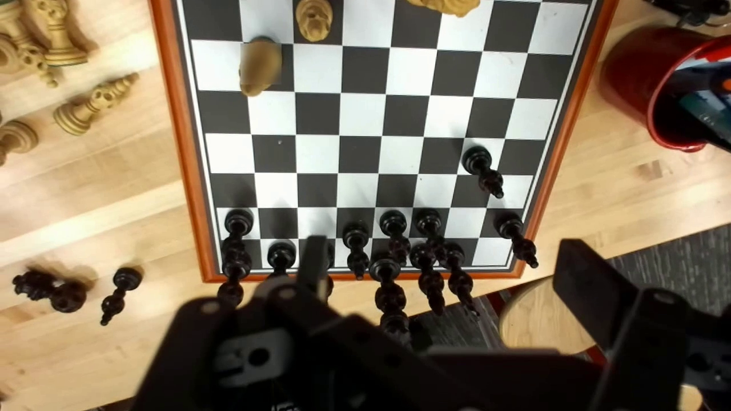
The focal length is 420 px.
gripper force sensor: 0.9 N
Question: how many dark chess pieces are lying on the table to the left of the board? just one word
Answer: two

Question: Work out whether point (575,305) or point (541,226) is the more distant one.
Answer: point (541,226)

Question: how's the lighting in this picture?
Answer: bright, with a warm glare on the left

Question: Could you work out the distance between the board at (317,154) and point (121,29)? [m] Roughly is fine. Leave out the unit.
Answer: 0.18

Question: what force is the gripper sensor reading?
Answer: the gripper force sensor reads 0.9 N.

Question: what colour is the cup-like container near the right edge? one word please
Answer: red

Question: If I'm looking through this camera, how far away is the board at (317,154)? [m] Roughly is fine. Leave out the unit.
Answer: 0.39

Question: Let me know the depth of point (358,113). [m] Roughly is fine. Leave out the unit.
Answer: 0.37

